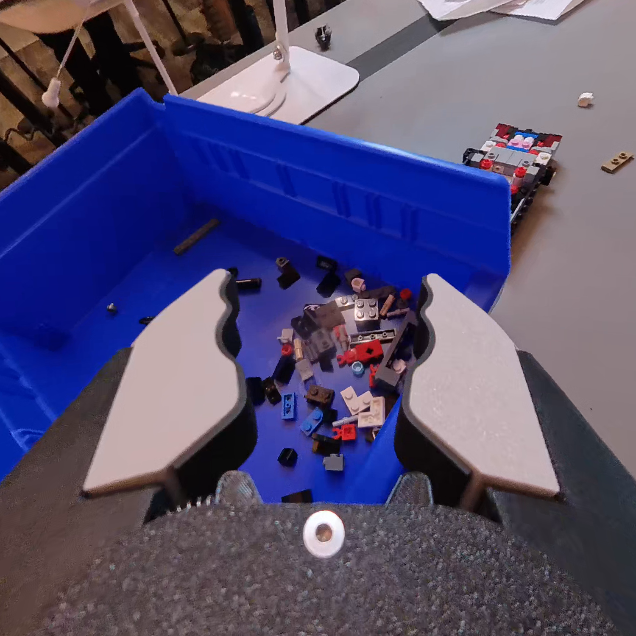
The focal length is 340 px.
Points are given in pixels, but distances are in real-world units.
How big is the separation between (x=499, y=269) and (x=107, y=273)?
304 millimetres

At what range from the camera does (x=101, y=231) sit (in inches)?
11.08

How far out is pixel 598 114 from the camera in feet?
0.879

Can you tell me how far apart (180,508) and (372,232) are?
18.1cm

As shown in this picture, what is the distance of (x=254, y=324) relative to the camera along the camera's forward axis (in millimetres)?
256

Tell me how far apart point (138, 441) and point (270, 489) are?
15.4cm

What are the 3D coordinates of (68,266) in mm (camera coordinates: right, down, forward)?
(-195, -43, 275)

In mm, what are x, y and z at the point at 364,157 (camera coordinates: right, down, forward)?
(24, -84, 172)

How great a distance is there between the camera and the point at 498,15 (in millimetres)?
369

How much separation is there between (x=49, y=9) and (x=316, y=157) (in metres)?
0.229

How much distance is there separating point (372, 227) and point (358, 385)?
9.9 cm

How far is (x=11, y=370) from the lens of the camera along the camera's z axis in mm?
218

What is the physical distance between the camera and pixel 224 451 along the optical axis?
7.1 centimetres

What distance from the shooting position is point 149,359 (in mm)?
86

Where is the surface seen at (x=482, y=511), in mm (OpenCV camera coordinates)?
(30, 34, 62)

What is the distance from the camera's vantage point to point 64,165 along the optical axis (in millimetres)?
246

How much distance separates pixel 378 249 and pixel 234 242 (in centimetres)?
14.0

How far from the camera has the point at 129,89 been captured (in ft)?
6.369
